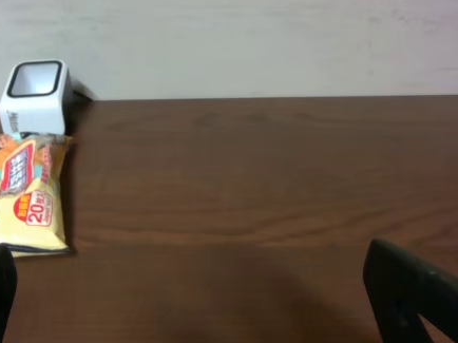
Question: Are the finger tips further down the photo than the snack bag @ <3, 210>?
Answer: Yes.

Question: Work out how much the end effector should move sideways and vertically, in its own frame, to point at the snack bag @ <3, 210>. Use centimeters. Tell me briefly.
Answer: The gripper should go 16.0 centimeters left and 10.0 centimeters down.

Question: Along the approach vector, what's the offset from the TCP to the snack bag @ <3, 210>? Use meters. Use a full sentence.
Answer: The fingertips would come level with the snack bag @ <3, 210> after a forward move of 0.178 meters.

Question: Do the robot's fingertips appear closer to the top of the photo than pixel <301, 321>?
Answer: Yes.

